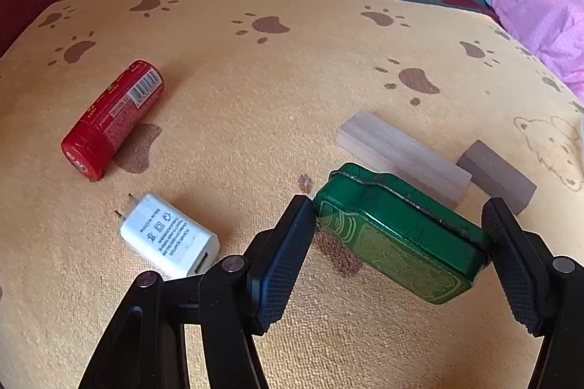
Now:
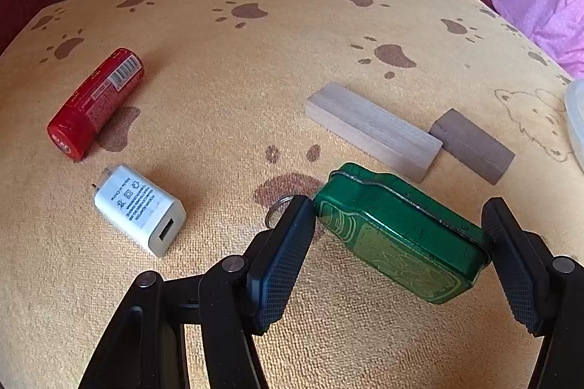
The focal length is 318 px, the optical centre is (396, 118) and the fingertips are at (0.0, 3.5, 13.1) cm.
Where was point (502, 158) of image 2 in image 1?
[525, 189]
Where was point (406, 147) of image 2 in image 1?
[438, 180]
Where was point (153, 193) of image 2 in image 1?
[187, 227]
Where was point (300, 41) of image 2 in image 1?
[324, 62]
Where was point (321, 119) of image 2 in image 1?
[352, 147]
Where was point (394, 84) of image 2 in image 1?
[420, 111]
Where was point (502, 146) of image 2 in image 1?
[524, 178]
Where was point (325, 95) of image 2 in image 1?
[357, 124]
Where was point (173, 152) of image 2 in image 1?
[199, 178]
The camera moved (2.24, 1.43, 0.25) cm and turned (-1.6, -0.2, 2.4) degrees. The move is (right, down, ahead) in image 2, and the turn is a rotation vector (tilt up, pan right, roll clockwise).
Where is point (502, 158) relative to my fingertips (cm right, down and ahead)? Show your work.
Same point in image 1: (525, 189)
Lens distortion: too large to triangulate
Estimated depth ≈ 21.1 cm
Right of the camera ≈ 7.3 cm
Down from the camera ≈ 2.8 cm
Offset = (right, down, depth) - fingertips = (7.3, 2.8, 21.1) - (0.0, 3.5, 13.1) = (7.3, -0.7, 8.0) cm
Would the fingertips close on that exact spot? no
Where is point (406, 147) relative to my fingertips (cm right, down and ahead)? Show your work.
Same point in image 1: (438, 180)
Lens distortion: small
Without the rotation = (438, 180) rotated by (1.6, 0.2, -2.4) degrees = (441, 169)
Disparity in x = 441 - 406 = 35 px
Pixels from centre = 441 - 396 = 45 px
Depth = (focal length × move right - pixels from centre × move ahead) / disparity = (318 × 2.24 - 45 × 0.25) / 35 = (712.32 - 11.25) / 35 = 701.07 / 35 = 20.0 cm
Right of the camera = (x - centre x) × depth / focal length = (406 - 396) × 20.0 / 318 = 0.6 cm
Down from the camera = (y - centre y) × depth / focal length = (147 - 118) × 20.0 / 318 = 1.8 cm
Offset = (right, down, depth) - fingertips = (0.6, 1.8, 20.0) - (0.0, 3.5, 13.1) = (0.6, -1.7, 6.9) cm
Would the fingertips close on that exact spot? no
